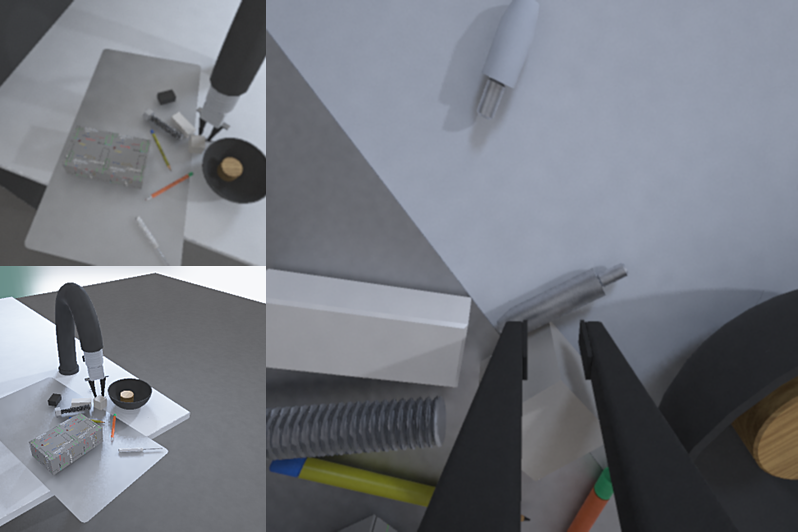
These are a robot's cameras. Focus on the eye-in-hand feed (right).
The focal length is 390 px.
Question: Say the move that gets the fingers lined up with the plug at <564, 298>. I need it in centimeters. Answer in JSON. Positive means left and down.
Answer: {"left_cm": -0.4, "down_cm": -0.8}

